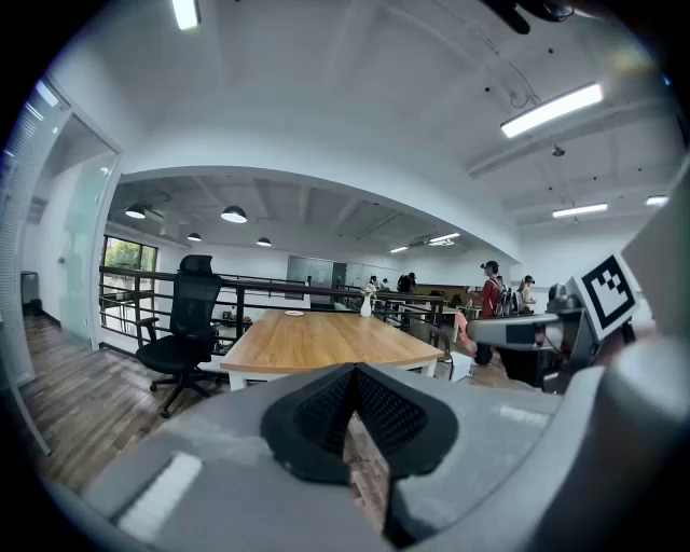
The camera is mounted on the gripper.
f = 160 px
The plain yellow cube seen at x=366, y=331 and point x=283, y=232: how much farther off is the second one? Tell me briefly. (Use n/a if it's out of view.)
n/a
Is the camera more than 0.57 m away from the small white plate? (Use n/a if it's out of view.)
Yes.
